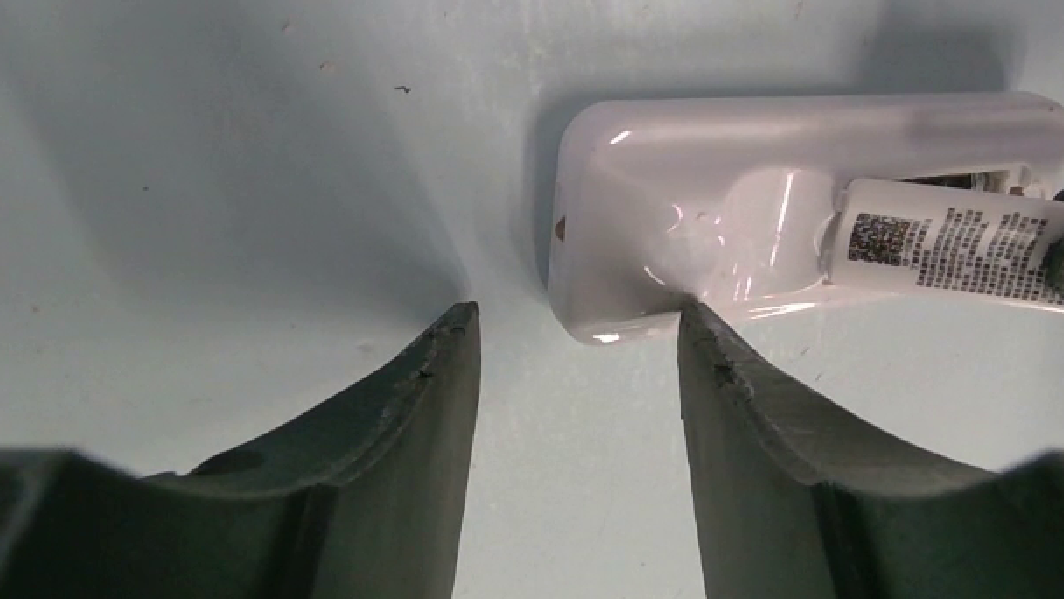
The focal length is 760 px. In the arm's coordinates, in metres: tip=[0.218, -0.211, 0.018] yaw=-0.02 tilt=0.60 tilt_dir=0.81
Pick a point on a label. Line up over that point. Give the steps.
Label: pixel (930, 240)
Where the gripper would land: (580, 321)
Error right in the image ~ 0.068 m
Error up in the image ~ 0.012 m
Image right, in the arm's axes = (cos(yaw), sin(yaw)) = (cos(-0.02), sin(-0.02)) = (1.000, -0.020)
Image up, in the arm's axes = (-sin(yaw), cos(yaw)) = (0.020, 1.000)
Move = error right * image right + error up * image up = 0.068 * (1.000, -0.020) + 0.012 * (0.020, 1.000) = (0.068, 0.011) m
Target = tip + move = (0.218, -0.211) + (0.068, 0.011) = (0.286, -0.200) m
Length of the move = sqrt(0.068**2 + 0.011**2) = 0.069 m
Lined up already (within 0.02 m)? 0.069 >= 0.02, so no
